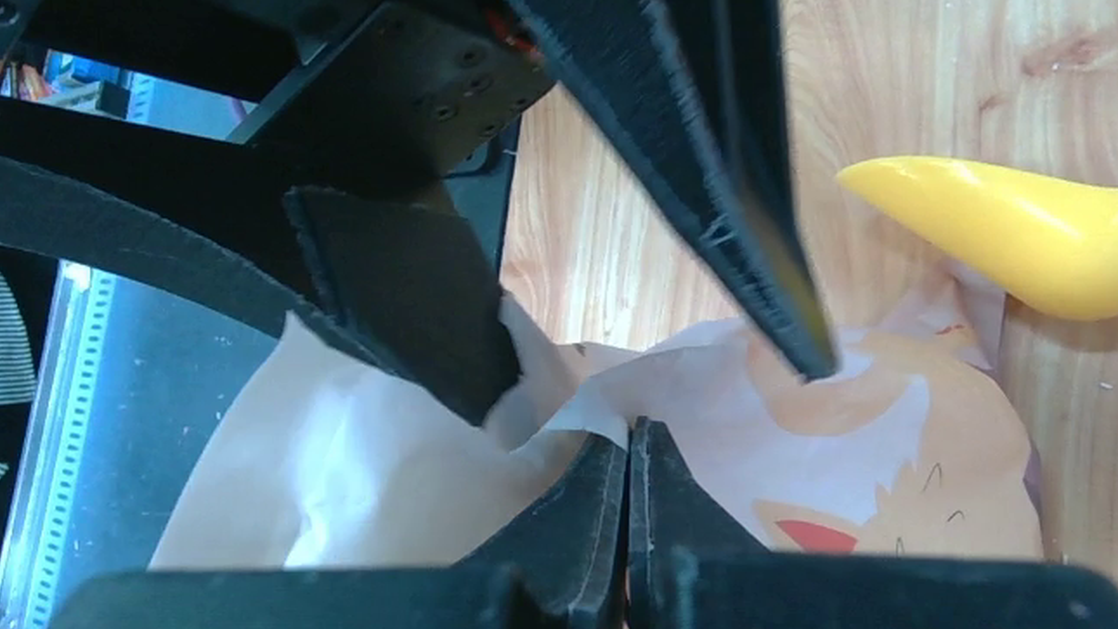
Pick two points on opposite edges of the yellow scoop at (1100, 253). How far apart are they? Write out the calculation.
Real span ≈ 4.3 cm
Edges: (1092, 320), (1108, 187)
Span in the image = √((1108 - 1092)² + (320 - 187)²) = 134 px
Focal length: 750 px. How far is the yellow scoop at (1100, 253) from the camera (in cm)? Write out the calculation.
Depth = focal length · real span / span in the image = 750 · 4.3 / 134 = 24.1 cm
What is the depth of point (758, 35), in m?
0.133
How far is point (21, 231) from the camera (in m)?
0.107
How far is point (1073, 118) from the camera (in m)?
0.291
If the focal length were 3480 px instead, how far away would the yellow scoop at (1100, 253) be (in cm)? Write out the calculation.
Depth = focal length · real span / span in the image = 3480 · 4.3 / 134 = 111.7 cm
